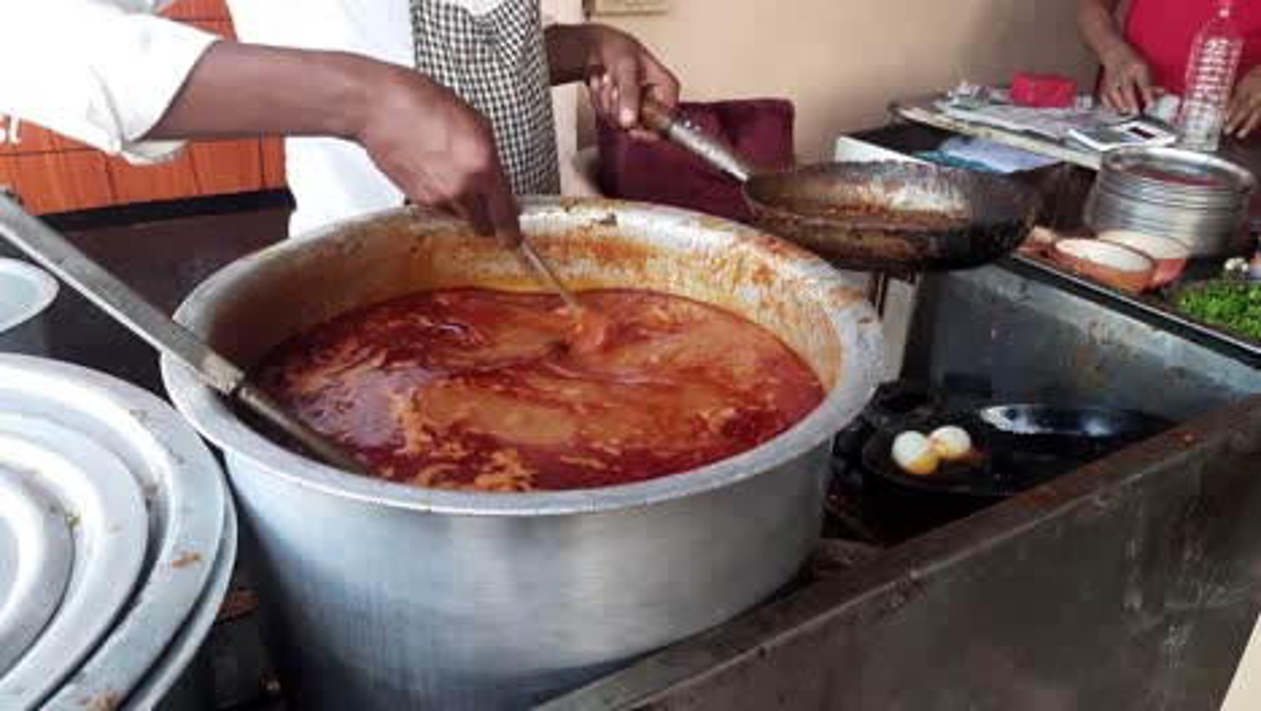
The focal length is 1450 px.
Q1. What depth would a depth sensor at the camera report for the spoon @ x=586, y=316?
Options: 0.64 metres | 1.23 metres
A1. 1.23 metres

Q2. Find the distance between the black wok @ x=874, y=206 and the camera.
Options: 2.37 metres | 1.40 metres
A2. 1.40 metres

